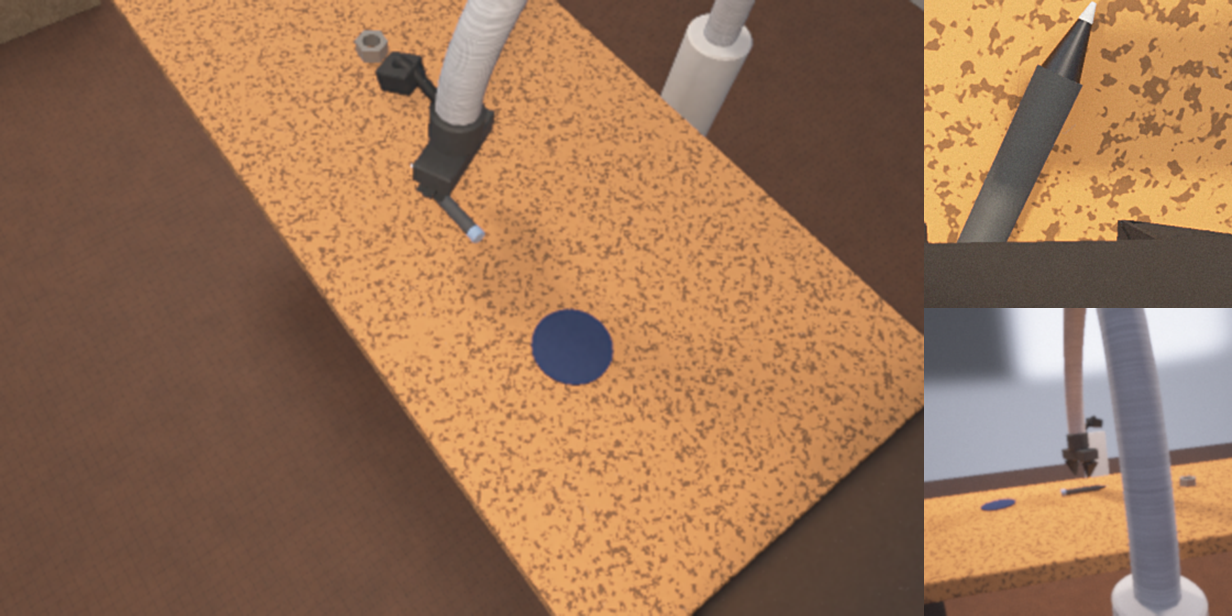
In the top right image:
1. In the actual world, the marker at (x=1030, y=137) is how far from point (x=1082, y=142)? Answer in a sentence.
The marker at (x=1030, y=137) and point (x=1082, y=142) are 0.028 m apart.
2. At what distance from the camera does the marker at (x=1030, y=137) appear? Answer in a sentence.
Along the camera's viewing axis, the marker at (x=1030, y=137) is 0.156 m out.
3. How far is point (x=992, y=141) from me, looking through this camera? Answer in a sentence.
Point (x=992, y=141) appears at a camera distance of 0.172 m.
